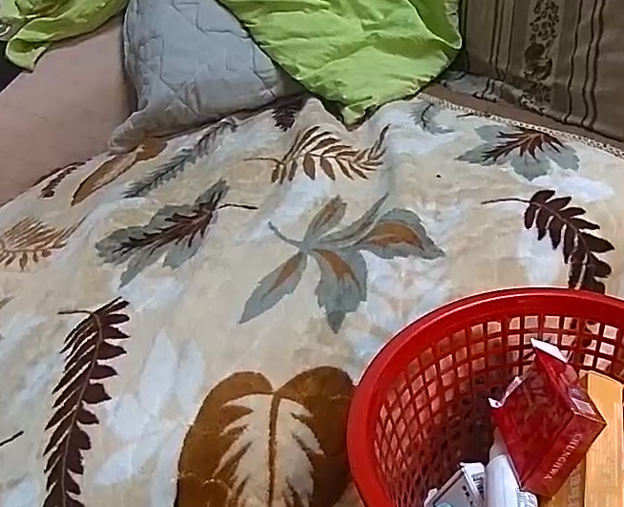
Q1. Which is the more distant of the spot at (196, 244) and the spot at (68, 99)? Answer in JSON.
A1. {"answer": "spot at (68, 99)"}

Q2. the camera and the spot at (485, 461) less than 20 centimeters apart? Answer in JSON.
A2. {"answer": false}

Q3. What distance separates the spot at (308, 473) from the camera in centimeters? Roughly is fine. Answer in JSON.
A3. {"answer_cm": 31}

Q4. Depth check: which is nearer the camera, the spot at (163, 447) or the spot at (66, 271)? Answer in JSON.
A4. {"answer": "spot at (163, 447)"}

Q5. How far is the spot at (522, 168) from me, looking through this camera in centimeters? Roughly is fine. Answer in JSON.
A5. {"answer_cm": 51}

